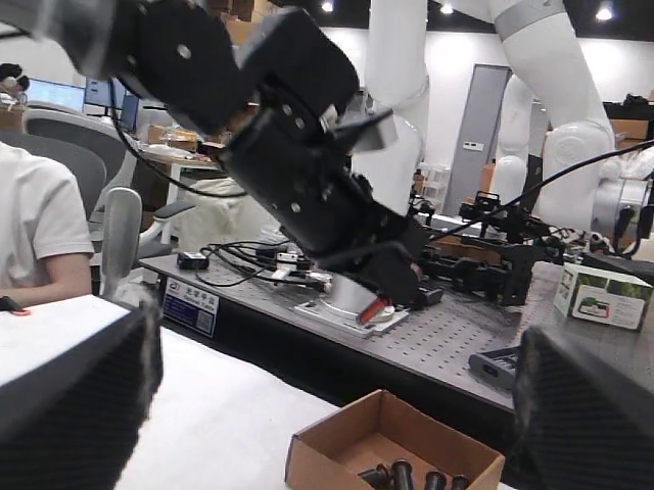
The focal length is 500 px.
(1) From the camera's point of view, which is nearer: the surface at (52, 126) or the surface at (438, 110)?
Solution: surface at (52, 126)
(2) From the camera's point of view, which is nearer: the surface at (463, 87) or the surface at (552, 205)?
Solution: surface at (552, 205)
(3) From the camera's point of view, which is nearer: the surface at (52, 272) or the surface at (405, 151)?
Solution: surface at (405, 151)
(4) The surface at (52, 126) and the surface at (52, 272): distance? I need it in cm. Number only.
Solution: 85.5
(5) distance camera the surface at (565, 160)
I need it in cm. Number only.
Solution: 66.0
